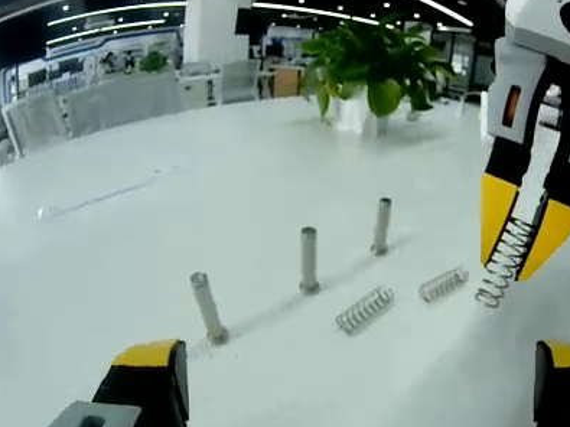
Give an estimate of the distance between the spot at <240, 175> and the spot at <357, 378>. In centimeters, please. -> ~36.9cm
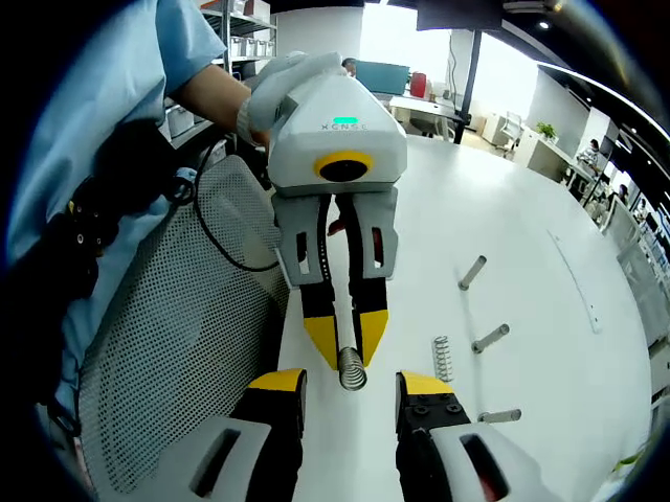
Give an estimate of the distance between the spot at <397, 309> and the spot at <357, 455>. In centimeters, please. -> ~16.9cm
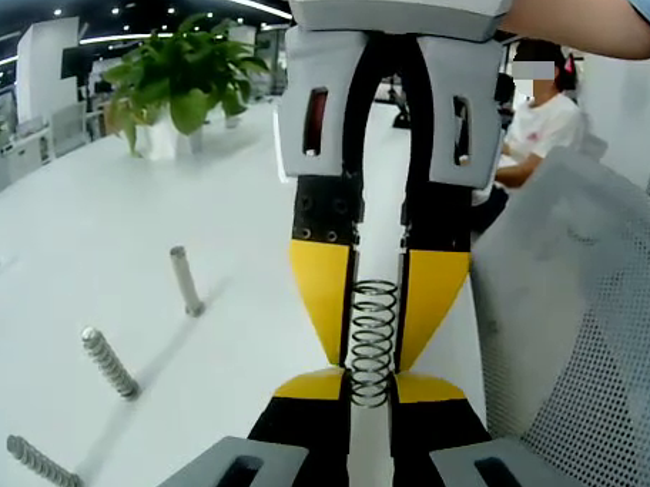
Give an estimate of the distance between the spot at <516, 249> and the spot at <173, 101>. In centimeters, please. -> ~57.5cm
